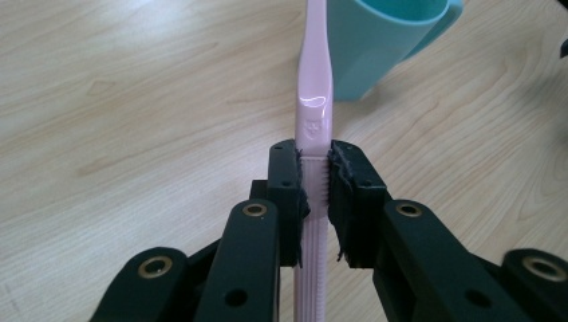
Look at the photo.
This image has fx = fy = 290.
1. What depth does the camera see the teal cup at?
0.189 meters.
